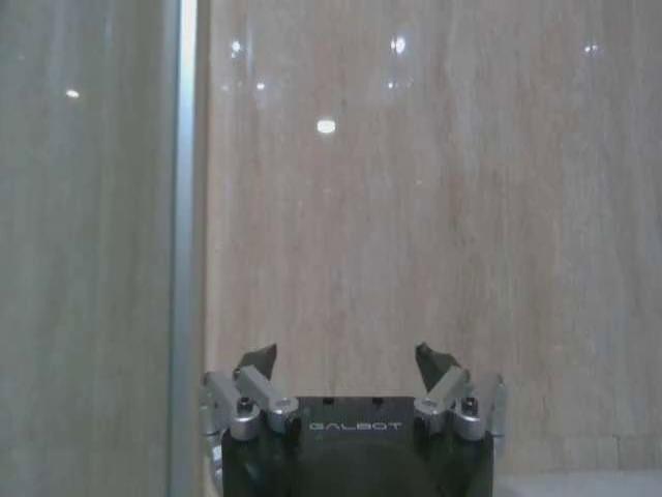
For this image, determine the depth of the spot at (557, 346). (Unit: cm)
49.6

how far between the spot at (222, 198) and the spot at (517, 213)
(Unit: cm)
45.5

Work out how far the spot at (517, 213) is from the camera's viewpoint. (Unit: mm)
516

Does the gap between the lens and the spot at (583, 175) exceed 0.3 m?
Yes

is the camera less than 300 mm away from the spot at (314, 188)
No

